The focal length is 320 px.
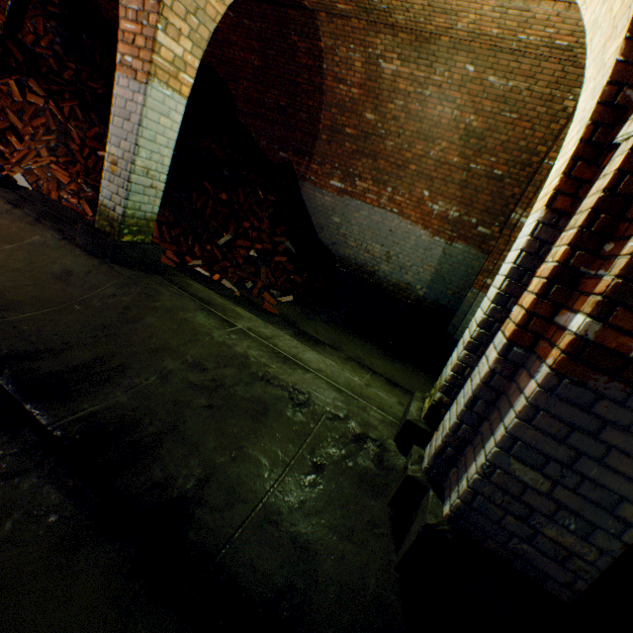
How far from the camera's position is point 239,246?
645 centimetres

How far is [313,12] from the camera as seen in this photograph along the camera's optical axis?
551 cm

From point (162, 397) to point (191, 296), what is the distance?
4.68ft

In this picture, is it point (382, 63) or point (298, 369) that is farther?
point (382, 63)

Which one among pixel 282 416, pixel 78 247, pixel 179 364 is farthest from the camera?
pixel 78 247

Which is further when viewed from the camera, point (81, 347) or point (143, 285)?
point (143, 285)

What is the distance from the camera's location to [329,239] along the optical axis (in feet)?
25.5

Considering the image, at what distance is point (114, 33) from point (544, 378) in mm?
10194

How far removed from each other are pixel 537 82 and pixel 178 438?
21.4 feet

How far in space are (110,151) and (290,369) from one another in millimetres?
3010

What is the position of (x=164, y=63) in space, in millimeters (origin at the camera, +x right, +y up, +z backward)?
(-1460, 2430, -3043)

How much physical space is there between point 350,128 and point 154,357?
21.4 ft

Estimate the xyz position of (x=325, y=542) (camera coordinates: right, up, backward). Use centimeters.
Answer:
(5, -131, -183)

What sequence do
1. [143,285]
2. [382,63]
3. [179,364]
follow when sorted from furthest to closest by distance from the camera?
[382,63] > [143,285] > [179,364]

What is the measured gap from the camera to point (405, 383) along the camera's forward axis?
4.82 m

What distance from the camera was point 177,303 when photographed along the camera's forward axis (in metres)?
3.21

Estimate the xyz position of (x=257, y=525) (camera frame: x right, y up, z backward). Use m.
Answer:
(-0.33, -1.19, -1.79)

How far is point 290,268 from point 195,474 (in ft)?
17.1

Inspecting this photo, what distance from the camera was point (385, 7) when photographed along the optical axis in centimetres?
454

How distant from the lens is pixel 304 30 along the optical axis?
19.5ft

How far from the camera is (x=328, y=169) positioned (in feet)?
24.5

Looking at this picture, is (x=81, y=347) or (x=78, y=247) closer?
(x=81, y=347)

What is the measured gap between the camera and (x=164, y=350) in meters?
2.71
